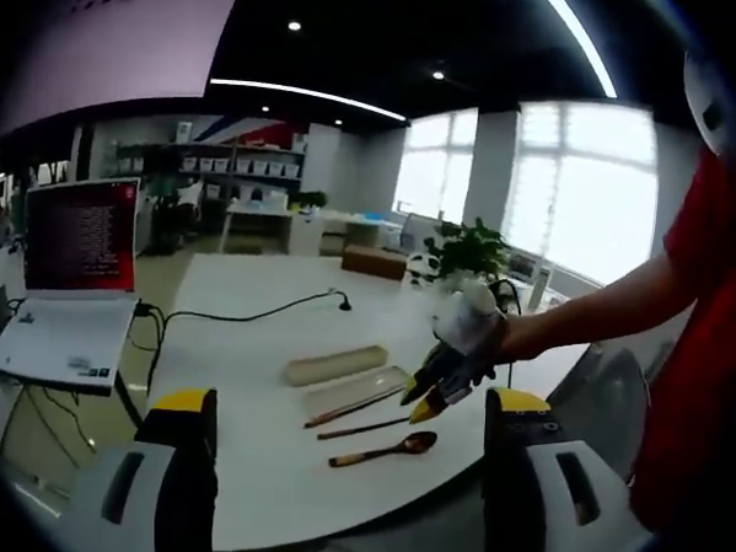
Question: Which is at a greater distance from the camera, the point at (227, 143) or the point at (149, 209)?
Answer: The point at (227, 143).

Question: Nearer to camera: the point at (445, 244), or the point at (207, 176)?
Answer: The point at (445, 244).

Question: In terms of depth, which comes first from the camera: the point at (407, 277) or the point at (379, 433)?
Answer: The point at (379, 433).

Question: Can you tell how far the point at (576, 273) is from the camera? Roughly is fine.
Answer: 199 cm.

